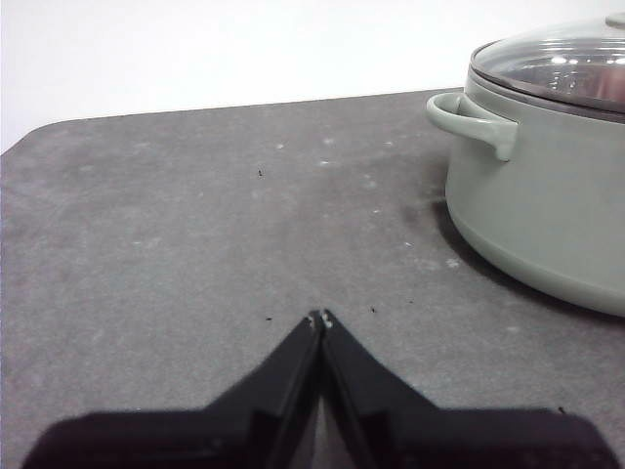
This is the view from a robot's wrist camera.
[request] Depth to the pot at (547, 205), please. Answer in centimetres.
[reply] 26.3 cm.
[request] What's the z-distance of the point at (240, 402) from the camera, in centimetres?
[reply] 8.1 cm.
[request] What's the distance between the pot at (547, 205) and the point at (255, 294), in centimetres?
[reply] 20.3 cm.
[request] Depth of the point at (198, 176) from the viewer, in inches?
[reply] 20.4 in.
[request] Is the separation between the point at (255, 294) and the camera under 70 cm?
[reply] Yes.
